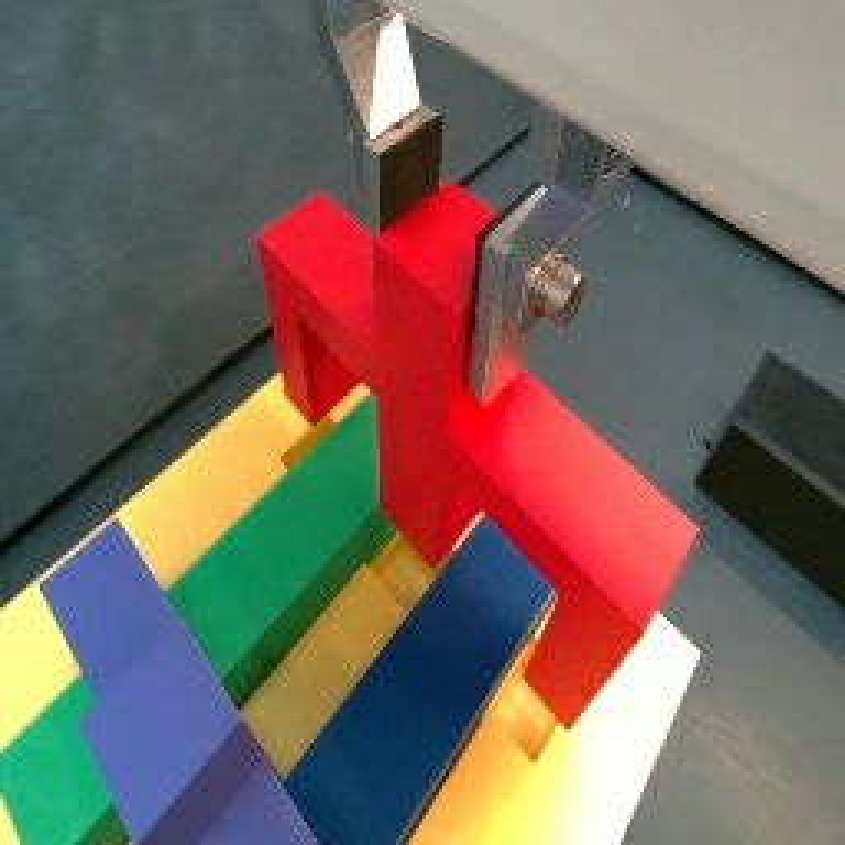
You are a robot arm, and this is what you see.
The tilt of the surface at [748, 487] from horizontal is 89°.
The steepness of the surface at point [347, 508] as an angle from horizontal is 1°.
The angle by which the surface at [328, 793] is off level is 3°.
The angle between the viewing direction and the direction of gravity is 40°.
